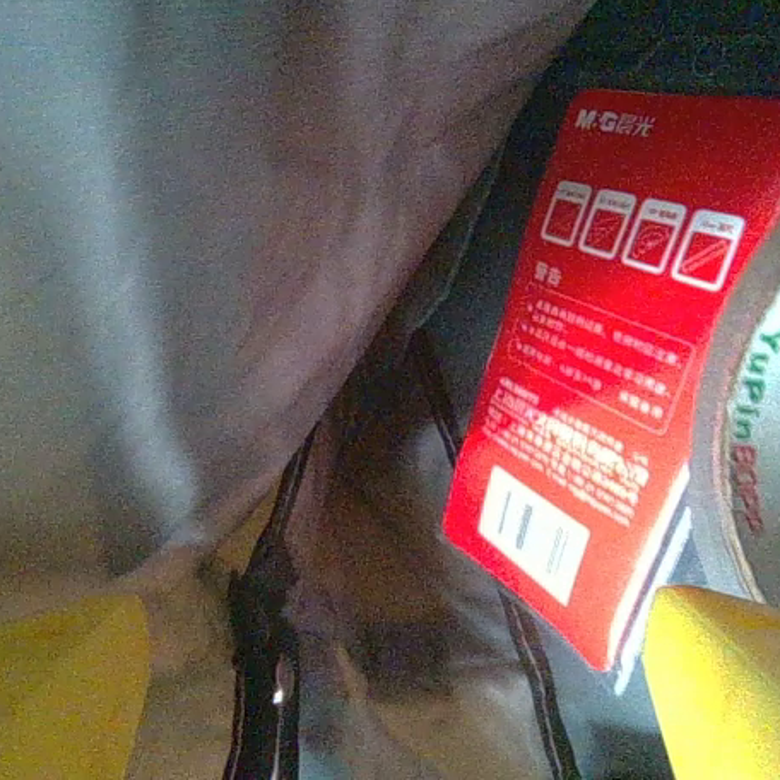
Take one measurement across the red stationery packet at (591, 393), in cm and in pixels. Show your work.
Actual size ~ 15.7 cm
Edge pixels: (516, 594), (703, 98)
Size in the image = sqrt((703 - 516)**2 + (594 - 98)**2) = 530 px
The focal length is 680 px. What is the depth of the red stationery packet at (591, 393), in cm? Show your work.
Depth = focal length * actual size / size in the image = 680 * 15.7 / 530 = 20.1 cm
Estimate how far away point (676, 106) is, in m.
0.179
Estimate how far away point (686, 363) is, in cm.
17.4
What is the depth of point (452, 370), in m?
0.268
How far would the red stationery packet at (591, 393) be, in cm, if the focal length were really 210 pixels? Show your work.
Depth = focal length * actual size / size in the image = 210 * 15.7 / 530 = 6.2 cm
